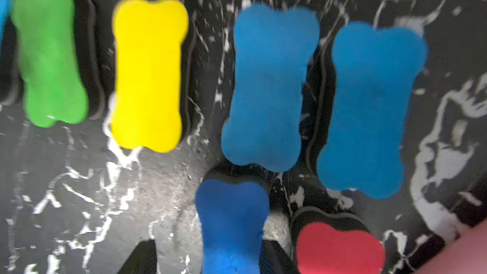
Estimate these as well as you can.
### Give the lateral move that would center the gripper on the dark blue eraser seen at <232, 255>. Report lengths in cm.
Right by 1.0 cm

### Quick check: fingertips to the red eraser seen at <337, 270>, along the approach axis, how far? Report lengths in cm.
Approximately 1.2 cm

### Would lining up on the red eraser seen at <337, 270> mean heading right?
Yes

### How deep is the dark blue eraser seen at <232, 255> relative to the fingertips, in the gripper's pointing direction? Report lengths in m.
Approximately 0.014 m

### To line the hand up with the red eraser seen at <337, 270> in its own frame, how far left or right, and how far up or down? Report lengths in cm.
Right by 5.9 cm / down by 2.8 cm

